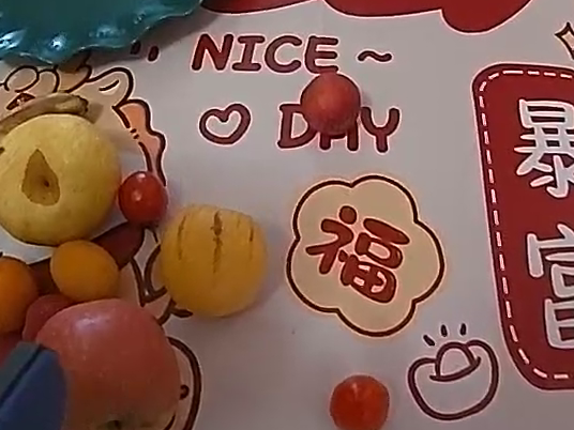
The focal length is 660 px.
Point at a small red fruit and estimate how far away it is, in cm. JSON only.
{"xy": [331, 101], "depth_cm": 35.7}
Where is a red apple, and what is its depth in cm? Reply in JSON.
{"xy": [109, 369], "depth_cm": 24.2}
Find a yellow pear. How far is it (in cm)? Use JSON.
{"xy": [51, 178], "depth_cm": 30.8}
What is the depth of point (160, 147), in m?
0.372
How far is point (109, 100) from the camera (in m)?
0.390
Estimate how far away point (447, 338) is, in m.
0.313
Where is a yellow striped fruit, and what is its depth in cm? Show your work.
Position in the image: (213, 259)
Edges: (203, 317), (221, 207)
Size in the image = √((221 - 203)² + (317 - 207)²) = 111 px
Real size ≈ 5.1 cm
Depth = focal length × real size / size in the image = 660 × 5.1 / 111 = 30.3 cm
